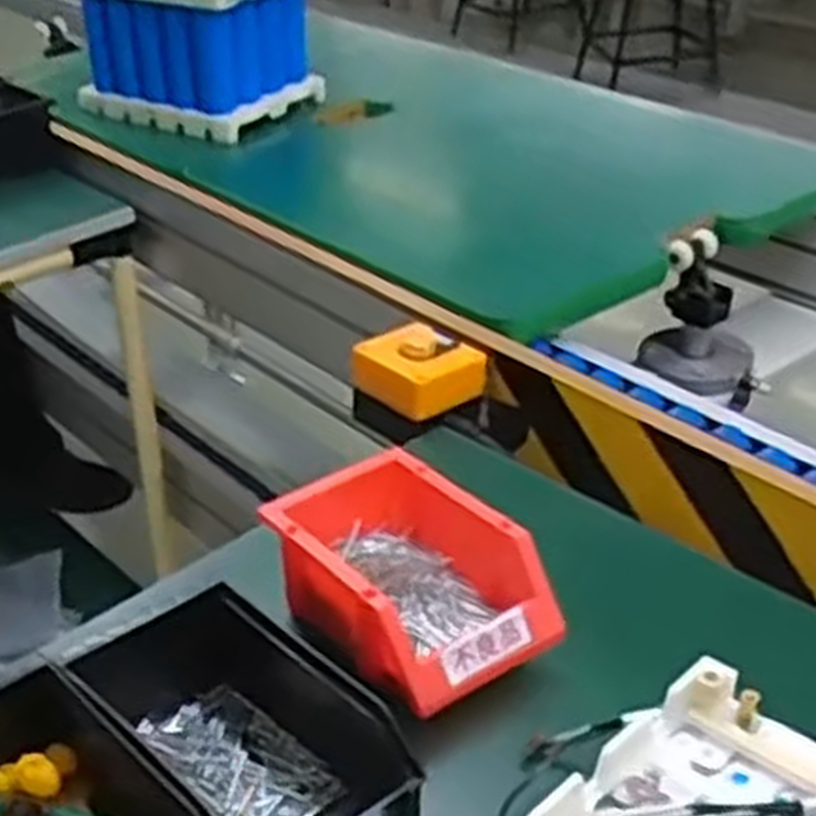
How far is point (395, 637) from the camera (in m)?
0.673
